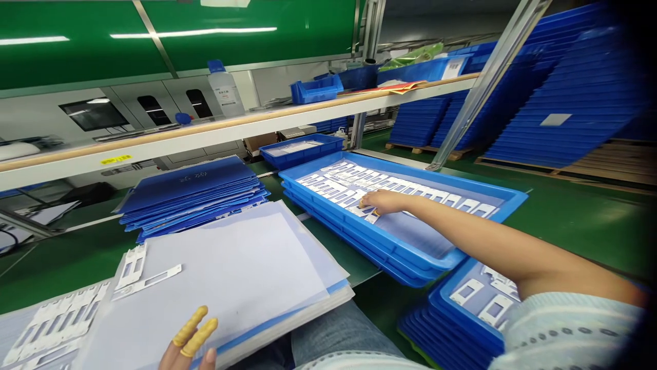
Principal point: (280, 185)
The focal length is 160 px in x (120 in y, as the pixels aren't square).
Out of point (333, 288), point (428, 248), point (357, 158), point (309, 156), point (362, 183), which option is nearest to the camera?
point (333, 288)

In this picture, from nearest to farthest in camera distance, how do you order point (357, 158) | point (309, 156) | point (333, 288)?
point (333, 288)
point (357, 158)
point (309, 156)

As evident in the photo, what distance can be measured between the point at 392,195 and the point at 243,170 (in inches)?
22.39

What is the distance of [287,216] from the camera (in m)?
0.516

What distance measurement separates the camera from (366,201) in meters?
0.443

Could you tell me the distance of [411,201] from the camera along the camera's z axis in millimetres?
356

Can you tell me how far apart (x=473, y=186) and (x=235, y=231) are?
0.703 metres

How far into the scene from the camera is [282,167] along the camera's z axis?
1.085 m

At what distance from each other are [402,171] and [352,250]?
0.419m

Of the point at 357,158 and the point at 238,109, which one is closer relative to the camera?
the point at 238,109

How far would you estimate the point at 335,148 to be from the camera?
117.1 cm

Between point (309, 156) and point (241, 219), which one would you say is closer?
point (241, 219)

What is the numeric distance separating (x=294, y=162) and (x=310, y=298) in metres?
0.921

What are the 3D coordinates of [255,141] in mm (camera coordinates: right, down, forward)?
(-211, -498, 1368)

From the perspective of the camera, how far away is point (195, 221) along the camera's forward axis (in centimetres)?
63.6

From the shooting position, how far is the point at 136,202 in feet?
1.973

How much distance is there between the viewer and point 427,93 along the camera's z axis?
1.735 ft

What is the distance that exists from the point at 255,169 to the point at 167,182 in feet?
3.144

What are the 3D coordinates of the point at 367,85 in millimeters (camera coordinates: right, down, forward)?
(382, -578, 704)

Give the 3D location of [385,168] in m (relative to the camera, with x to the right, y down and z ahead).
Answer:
(0.426, -0.090, 0.649)

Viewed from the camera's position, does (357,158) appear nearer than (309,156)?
Yes

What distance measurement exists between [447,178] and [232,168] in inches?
31.01

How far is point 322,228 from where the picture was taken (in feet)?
1.966
